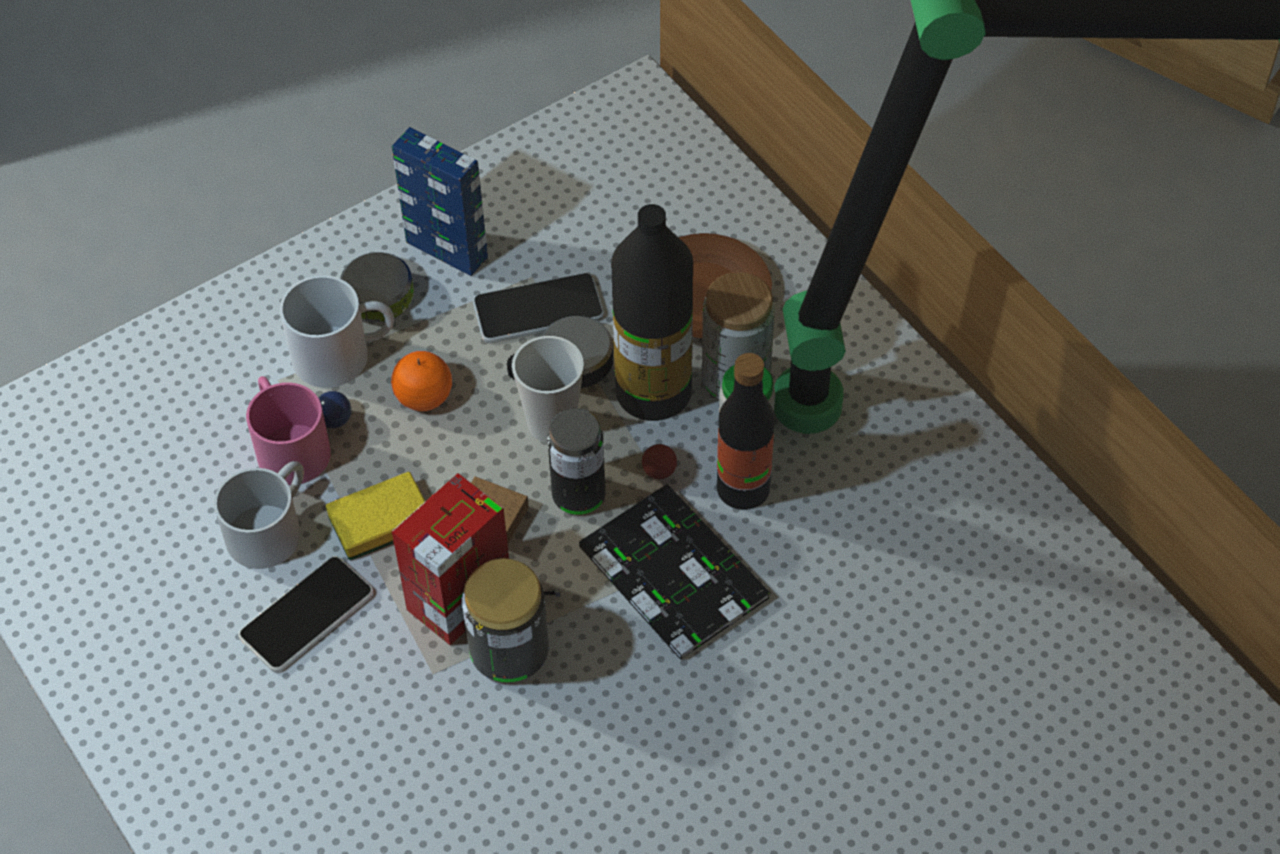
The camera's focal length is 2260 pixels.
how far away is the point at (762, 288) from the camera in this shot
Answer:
2.49 meters.
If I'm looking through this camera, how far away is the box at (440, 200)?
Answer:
2.61 meters.
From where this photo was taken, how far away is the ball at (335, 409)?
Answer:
2.54 meters.
